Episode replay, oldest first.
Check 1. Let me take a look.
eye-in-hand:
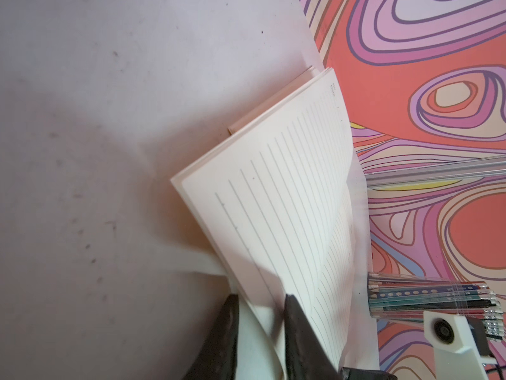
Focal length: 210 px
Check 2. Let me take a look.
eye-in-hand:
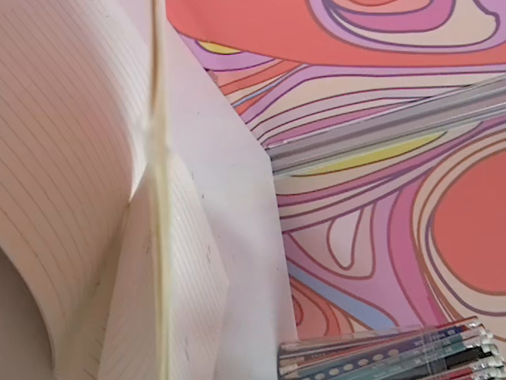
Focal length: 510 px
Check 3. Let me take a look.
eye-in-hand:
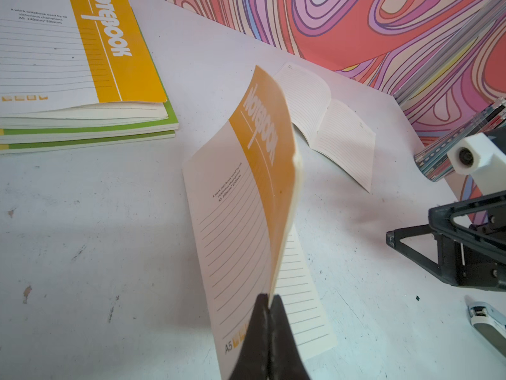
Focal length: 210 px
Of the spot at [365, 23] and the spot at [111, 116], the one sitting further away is the spot at [365, 23].
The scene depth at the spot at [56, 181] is 7.9 in.
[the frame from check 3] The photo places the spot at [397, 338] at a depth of 10.2 in.
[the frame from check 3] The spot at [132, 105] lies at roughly 8.8 in from the camera.
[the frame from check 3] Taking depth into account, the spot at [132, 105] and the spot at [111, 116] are 0.9 in apart.
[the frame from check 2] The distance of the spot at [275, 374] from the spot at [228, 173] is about 7.4 in.
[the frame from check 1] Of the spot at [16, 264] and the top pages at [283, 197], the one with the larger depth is the top pages at [283, 197].
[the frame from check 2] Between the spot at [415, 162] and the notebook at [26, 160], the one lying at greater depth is the spot at [415, 162].
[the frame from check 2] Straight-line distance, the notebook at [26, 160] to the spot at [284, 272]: 18.1 in.
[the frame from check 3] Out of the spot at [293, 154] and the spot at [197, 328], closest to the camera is the spot at [293, 154].
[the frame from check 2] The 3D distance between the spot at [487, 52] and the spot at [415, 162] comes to 5.9 in.
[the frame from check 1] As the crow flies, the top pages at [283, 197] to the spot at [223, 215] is 1.8 in.
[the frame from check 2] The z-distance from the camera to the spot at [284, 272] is 25.1 in.
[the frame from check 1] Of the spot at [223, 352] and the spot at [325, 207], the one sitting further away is the spot at [325, 207].
